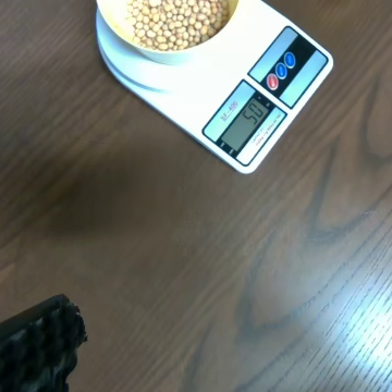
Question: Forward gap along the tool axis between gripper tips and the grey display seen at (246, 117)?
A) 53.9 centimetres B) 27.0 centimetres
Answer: B) 27.0 centimetres

